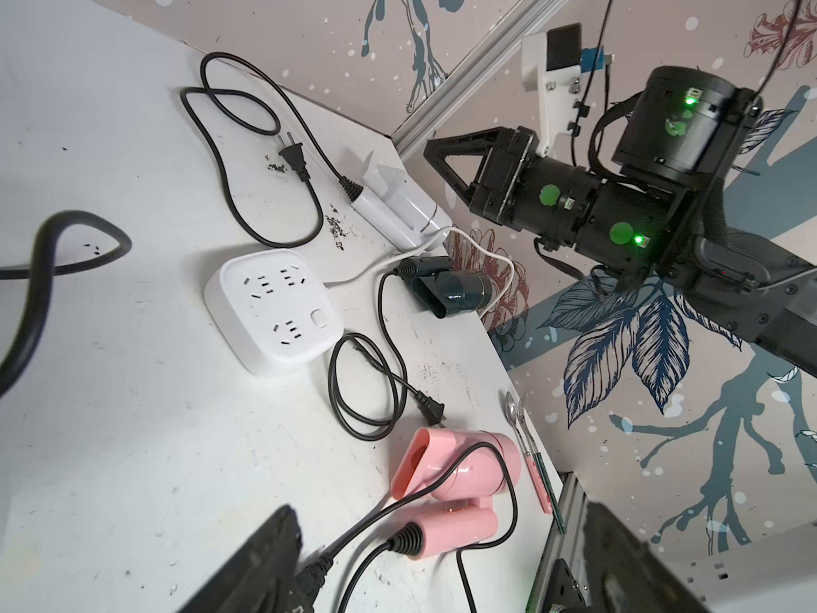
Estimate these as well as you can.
What would you say the width of the white power strip is, in inches? Roughly is fine.
4
Say which is nearer to the lens: the black plug near 292,153 or the white power strip.
white power strip
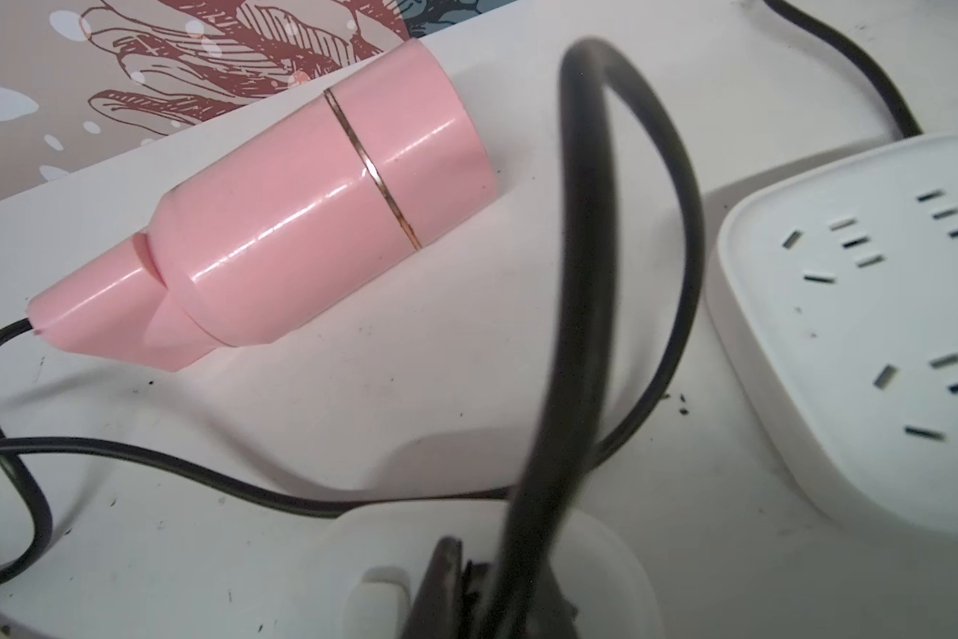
Say which is nearer to the lens: the back pink blow dryer or the power strip near 945,305.
power strip
